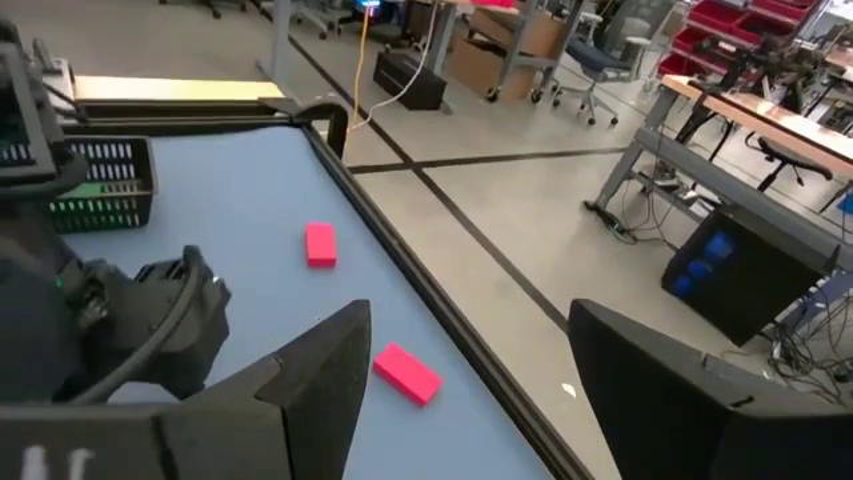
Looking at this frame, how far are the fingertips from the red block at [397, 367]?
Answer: 29.1 cm
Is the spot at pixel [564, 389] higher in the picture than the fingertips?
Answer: no
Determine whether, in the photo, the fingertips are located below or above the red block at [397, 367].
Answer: above
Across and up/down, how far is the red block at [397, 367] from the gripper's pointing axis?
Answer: 3.8 cm left, 18.3 cm down
